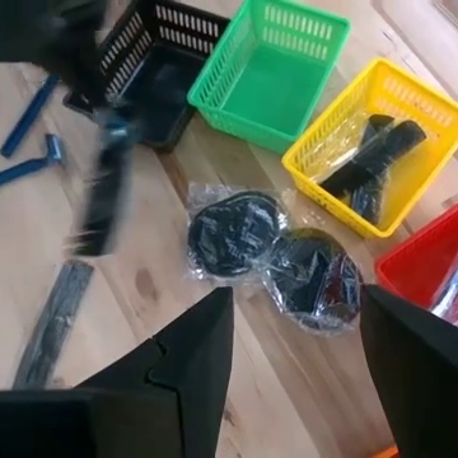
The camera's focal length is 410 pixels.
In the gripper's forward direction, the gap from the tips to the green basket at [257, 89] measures 38.3 centimeters.
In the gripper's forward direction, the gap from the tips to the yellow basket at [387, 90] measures 33.9 centimeters.
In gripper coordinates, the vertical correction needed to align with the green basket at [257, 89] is 4.1 centimeters up.
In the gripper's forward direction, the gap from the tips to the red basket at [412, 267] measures 25.1 centimeters.
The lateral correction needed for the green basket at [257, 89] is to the left.
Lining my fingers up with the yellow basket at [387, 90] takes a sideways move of 11.3 centimeters to the right.
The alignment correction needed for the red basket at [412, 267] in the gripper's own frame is 12.8 centimeters to the right and 11.2 centimeters down.
